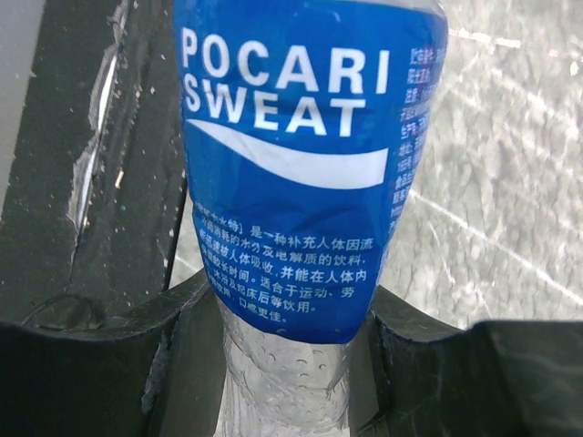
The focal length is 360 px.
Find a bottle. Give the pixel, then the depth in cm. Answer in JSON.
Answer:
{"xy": [301, 164], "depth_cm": 5.7}

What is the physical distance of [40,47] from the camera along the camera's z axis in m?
0.241

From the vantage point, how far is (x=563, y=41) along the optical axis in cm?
25.7

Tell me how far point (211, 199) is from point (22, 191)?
0.240 metres

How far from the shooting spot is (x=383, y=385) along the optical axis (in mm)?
64

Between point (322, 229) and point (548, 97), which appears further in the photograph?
point (548, 97)

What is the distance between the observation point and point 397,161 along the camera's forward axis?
60mm

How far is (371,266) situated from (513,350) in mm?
37

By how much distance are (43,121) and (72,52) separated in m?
0.051

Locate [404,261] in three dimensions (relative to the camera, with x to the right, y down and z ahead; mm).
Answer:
(74, 31, 249)

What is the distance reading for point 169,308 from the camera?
0.287 ft

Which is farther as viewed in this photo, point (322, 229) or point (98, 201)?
point (98, 201)

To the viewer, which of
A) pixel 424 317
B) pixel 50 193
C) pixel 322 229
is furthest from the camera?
pixel 50 193

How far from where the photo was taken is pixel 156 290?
0.241m

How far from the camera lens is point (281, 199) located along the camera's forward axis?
2.39 inches

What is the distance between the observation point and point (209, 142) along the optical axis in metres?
0.062

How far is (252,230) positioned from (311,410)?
55mm

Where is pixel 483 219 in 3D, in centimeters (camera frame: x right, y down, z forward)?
(13.1, 0.2, 25.1)
